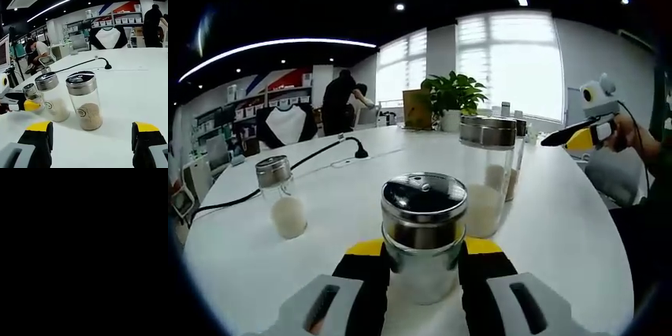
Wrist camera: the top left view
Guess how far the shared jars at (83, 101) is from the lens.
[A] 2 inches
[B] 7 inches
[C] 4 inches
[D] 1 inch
[B] 7 inches
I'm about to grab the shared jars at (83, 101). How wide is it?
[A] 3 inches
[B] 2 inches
[B] 2 inches
